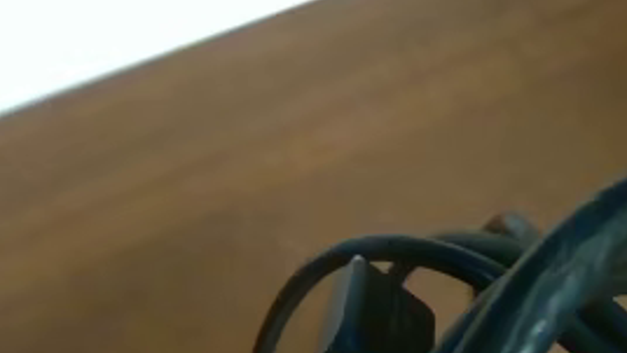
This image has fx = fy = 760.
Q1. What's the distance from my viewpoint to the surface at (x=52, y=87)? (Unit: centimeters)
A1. 58.6 cm

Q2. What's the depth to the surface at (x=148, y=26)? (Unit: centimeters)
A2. 58.1 cm

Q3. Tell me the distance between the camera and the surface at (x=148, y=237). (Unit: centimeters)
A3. 52.0 cm

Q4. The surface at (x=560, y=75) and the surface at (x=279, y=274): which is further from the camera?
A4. the surface at (x=560, y=75)

